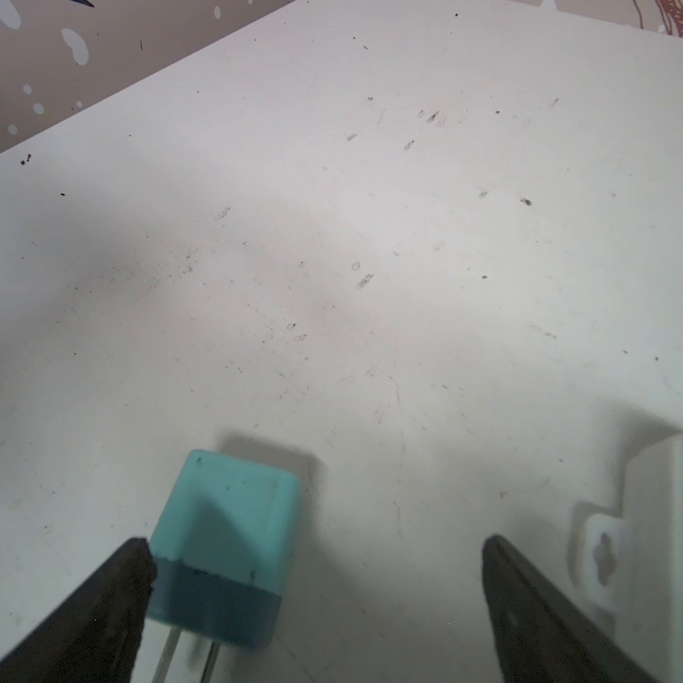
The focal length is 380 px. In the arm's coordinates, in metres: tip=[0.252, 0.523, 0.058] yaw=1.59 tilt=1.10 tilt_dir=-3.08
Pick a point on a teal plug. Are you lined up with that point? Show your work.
Teal plug: at (227, 550)
Going straight down, the gripper lands at: (323, 575)
Error right in the picture ≈ -0.026 m
Error up in the picture ≈ 0.004 m
Picture right, in the arm's axes = (cos(yaw), sin(yaw)) = (cos(1.59), sin(1.59)) = (-0.019, 1.000)
Picture up, in the arm's axes = (-sin(yaw), cos(yaw)) = (-1.000, -0.019)
Move = error right × picture right + error up × picture up = -0.026 × (-0.019, 1.000) + 0.004 × (-1.000, -0.019) = (-0.004, -0.026) m
Goal = tip + move = (0.252, 0.523) + (-0.004, -0.026) = (0.248, 0.497) m
Length of the move = √((-0.004)² + (-0.026)²) = 0.026 m
Lined up (within 0.02 m)? 0.026 ≥ 0.02, so no
